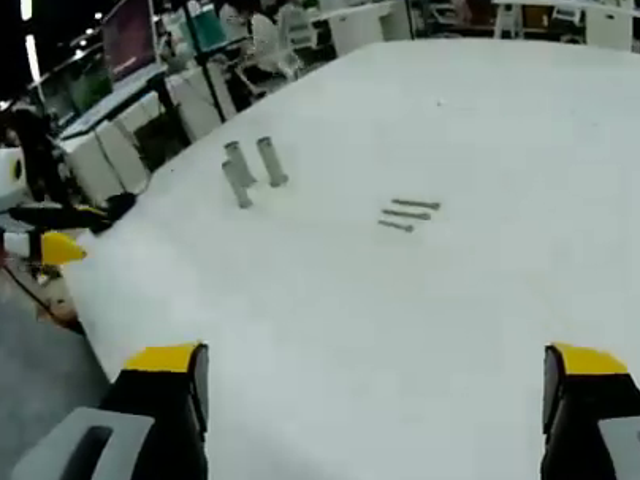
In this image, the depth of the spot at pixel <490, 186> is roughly 12.4 inches.
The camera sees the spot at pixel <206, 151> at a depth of 24.6 inches.
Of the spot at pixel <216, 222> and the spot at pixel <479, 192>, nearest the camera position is the spot at pixel <479, 192>.
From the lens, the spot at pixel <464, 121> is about 17.1 inches away.
